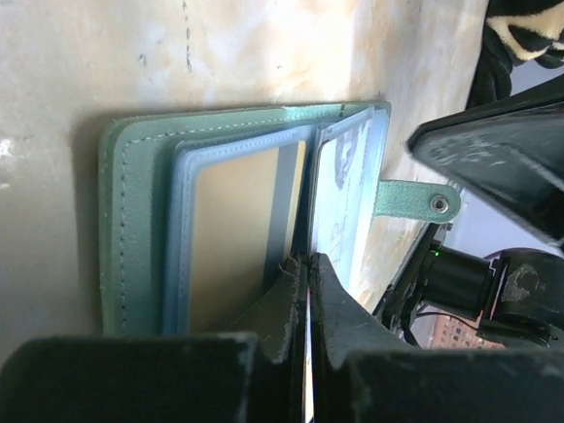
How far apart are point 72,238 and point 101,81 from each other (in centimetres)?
2.8

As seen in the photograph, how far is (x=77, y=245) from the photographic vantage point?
0.078 metres

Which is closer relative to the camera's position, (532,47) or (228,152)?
(228,152)

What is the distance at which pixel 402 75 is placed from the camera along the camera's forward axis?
0.690 feet

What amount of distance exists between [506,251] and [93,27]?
404mm

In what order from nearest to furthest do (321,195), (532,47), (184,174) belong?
(184,174) < (321,195) < (532,47)

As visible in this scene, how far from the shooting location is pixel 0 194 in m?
0.064

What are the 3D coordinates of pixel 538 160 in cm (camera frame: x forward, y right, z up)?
(16.6, 10.6, 2.1)

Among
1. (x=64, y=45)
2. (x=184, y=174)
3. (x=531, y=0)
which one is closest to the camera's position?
(x=64, y=45)

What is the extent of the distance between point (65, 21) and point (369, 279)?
24.1cm

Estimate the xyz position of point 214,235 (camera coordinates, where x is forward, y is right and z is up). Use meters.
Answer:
(0.100, -0.016, -0.006)

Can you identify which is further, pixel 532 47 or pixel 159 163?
pixel 532 47

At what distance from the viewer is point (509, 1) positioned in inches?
13.87

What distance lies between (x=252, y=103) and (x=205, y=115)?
0.070ft

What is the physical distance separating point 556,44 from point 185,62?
1.311ft

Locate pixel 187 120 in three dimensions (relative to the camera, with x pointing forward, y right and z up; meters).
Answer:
(0.087, -0.019, 0.019)

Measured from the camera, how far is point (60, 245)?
0.075 meters

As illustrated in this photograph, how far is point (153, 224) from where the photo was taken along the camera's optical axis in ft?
0.278

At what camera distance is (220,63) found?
9.5 cm

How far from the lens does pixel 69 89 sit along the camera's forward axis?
6.8 centimetres

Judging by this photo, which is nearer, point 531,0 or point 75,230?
point 75,230

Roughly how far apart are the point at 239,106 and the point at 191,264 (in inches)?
1.60

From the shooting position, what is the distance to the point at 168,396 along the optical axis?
0.104ft
